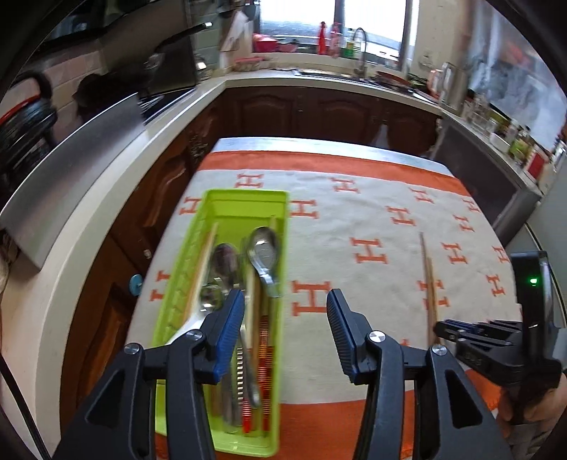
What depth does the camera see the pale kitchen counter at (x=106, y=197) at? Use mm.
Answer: ~209 millimetres
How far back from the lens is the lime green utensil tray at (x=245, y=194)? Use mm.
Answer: ~292 millimetres
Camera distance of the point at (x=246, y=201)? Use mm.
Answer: ~300 millimetres
